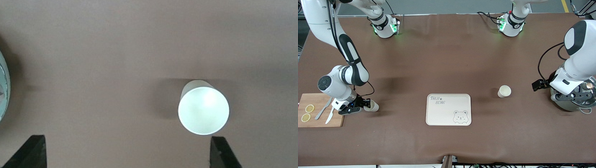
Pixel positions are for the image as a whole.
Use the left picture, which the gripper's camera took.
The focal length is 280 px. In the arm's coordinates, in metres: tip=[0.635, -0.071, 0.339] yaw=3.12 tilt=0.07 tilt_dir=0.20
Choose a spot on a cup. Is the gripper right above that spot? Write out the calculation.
Cup: at (203, 107)
Spot straight below the gripper: (153, 60)
Error right in the picture ≈ 0.077 m
Error up in the picture ≈ -0.060 m
Picture right, in the arm's axes = (cos(yaw), sin(yaw)) = (cos(3.12), sin(3.12)) = (-1.000, 0.022)
Picture up, in the arm's axes = (-sin(yaw), cos(yaw)) = (-0.022, -1.000)
Move = error right × picture right + error up × picture up = 0.077 × (-1.000, 0.022) + (-0.060) × (-0.022, -1.000) = (-0.076, 0.062) m
Target = tip + move = (0.635, -0.071) + (-0.076, 0.062) = (0.559, -0.009) m
Distance to move = √((-0.076)² + 0.062²) = 0.098 m
Lined up (within 0.02 m)? 0.098 ≥ 0.02, so no
